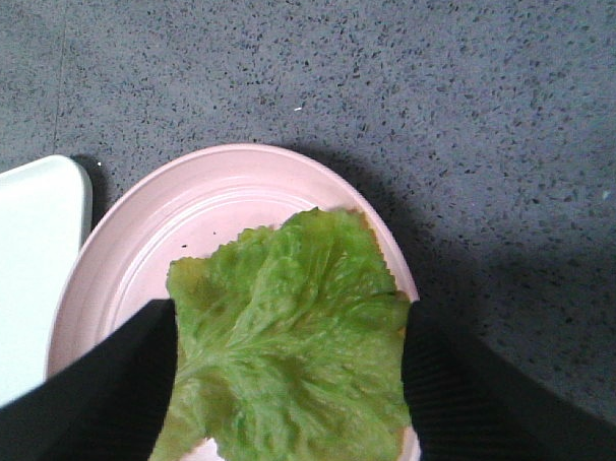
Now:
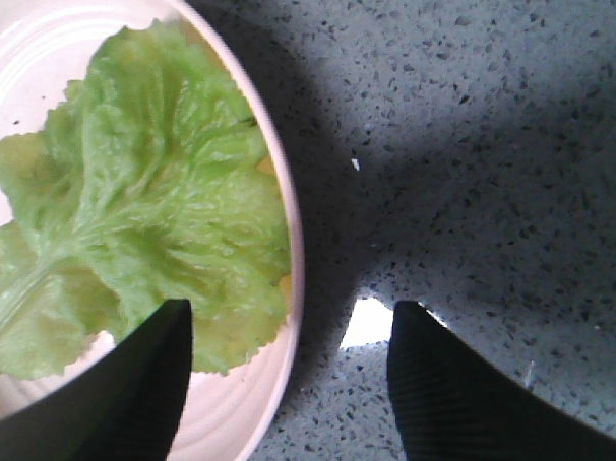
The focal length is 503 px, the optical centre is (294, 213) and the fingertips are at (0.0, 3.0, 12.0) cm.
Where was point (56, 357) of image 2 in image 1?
[165, 453]
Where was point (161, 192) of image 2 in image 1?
[306, 331]
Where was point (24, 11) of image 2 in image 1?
[225, 173]
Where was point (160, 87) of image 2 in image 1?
[328, 253]
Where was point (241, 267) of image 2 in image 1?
[363, 411]
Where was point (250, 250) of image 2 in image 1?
[374, 398]
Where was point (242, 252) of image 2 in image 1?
[367, 398]
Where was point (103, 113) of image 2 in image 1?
[283, 262]
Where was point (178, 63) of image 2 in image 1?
[346, 240]
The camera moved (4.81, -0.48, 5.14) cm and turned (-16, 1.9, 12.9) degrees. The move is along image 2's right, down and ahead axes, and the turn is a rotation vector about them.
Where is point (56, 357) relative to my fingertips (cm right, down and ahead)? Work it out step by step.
Same point in image 1: (165, 453)
Lens distortion: small
Corrected for the turn = (165, 453) rotated by (16, -1.9, -12.9) degrees = (197, 321)
Shift in x = 197 - 56 = 141 px
Pixels from centre = 197 - 294 = -97 px
Depth = (focal length * move right - pixels from centre * move ahead) / shift = (503 * 4.81 - (-97) * 5.14) / 141 = (2419.43 - (-498.58)) / 141 = 2918.01 / 141 = 20.7 cm
Right of the camera = (x - centre x) * depth / focal length = (56 - 294) * 20.7 / 503 = -9.8 cm
Down from the camera = (y - centre y) * depth / focal length = (357 - 213) * 20.7 / 503 = 5.9 cm
From the fingertips = (right, down, depth) - fingertips = (-9.8, 5.9, 20.7) - (0.0, 3.0, 12.0) = (-9.8, 2.9, 8.7) cm
Between the fingers? no
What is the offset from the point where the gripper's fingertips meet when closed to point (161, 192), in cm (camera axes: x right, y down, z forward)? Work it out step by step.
Same point in image 1: (306, 331)
Lens distortion: small
Corrected for the turn = (306, 331) rotated by (16, -1.9, -12.9) degrees = (299, 186)
Shift in x = 299 - 161 = 138 px
Pixels from centre = 299 - 294 = 5 px
Depth = (focal length * move right - pixels from centre * move ahead) / shift = (503 * 4.81 - 5 * 5.14) / 138 = (2419.43 - 25.7) / 138 = 2393.73 / 138 = 17.3 cm
Right of the camera = (x - centre x) * depth / focal length = (161 - 294) * 17.3 / 503 = -4.6 cm
Down from the camera = (y - centre y) * depth / focal length = (192 - 213) * 17.3 / 503 = -0.7 cm
From the fingertips = (right, down, depth) - fingertips = (-4.6, -0.7, 17.3) - (0.0, 3.0, 12.0) = (-4.6, -3.7, 5.3) cm
Between the fingers? no
